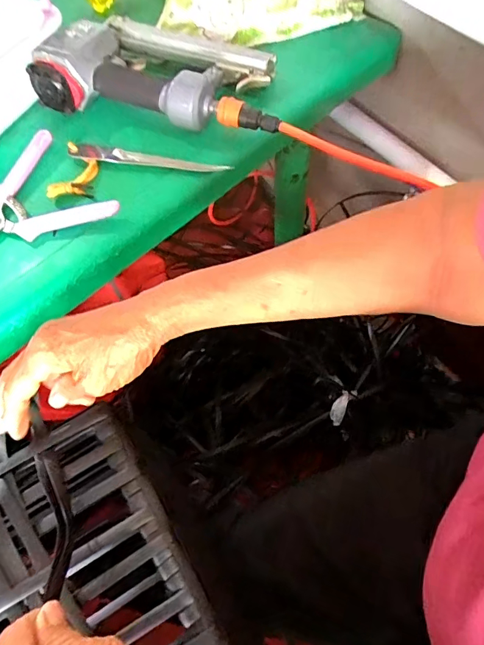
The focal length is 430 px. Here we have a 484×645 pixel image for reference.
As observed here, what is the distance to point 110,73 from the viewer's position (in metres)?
0.47

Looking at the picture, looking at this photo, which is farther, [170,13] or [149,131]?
[170,13]

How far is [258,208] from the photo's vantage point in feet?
3.22

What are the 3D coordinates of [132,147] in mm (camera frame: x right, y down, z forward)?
(-123, -196, 480)

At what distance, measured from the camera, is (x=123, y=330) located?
0.28 m

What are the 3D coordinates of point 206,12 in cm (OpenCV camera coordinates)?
(-4.4, -38.0, 52.4)

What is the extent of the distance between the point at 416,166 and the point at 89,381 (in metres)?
0.55

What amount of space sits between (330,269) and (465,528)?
9.00 inches

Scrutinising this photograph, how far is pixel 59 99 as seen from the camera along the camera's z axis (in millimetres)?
465

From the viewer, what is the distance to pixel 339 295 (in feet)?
0.99

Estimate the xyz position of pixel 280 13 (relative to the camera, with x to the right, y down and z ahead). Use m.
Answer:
(0.047, -0.375, 0.519)

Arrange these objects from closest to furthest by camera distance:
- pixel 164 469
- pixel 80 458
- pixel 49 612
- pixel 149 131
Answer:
pixel 49 612, pixel 80 458, pixel 149 131, pixel 164 469

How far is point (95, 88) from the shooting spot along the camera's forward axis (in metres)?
0.47

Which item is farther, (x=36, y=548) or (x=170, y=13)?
(x=170, y=13)

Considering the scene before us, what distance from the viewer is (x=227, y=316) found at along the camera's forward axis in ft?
0.99

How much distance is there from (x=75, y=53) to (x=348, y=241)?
1.235ft

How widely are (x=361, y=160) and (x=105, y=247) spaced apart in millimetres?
266

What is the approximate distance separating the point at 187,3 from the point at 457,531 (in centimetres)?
63.0

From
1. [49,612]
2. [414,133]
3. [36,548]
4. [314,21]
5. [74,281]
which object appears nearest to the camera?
[49,612]

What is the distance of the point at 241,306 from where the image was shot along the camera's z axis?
11.75 inches

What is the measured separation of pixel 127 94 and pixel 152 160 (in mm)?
87

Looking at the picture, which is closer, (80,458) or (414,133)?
(80,458)

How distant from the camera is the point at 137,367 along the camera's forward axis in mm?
295
